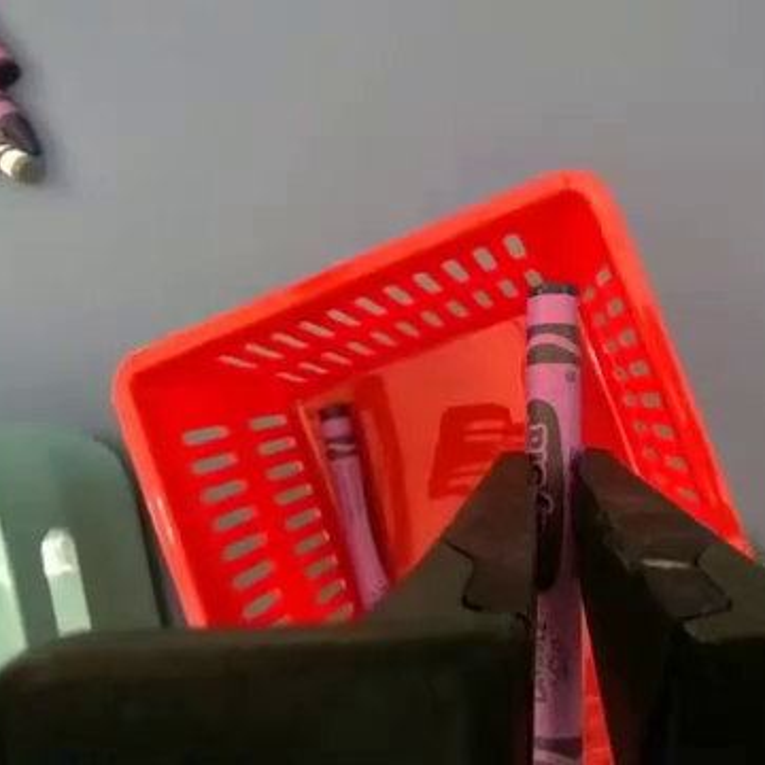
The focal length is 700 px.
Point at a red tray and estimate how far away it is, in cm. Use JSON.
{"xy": [236, 426], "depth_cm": 17.4}
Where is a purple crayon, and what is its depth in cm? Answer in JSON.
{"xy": [551, 383], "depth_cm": 10.2}
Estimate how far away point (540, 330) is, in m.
0.10
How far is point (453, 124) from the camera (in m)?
0.19
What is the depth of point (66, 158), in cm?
21.2
